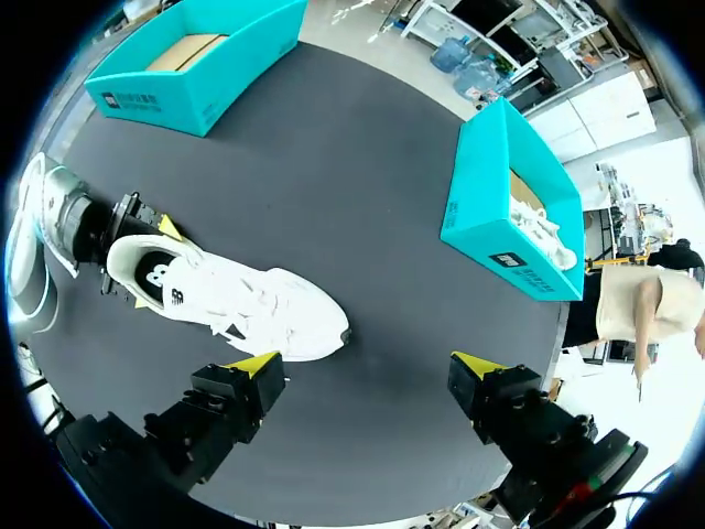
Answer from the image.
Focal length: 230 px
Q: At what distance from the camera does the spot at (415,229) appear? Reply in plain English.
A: Estimated at 356 mm.
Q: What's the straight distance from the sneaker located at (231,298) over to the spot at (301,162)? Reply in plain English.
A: Somewhere around 215 mm.
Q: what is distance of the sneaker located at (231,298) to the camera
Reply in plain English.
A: It's 188 mm away.
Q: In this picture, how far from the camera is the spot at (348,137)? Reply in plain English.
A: The depth is 326 mm.
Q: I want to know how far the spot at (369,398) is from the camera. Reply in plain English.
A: Roughly 313 mm from the viewpoint.
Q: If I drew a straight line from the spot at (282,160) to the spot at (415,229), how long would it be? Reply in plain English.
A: Around 229 mm.
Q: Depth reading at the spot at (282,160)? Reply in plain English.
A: I'd say 288 mm.
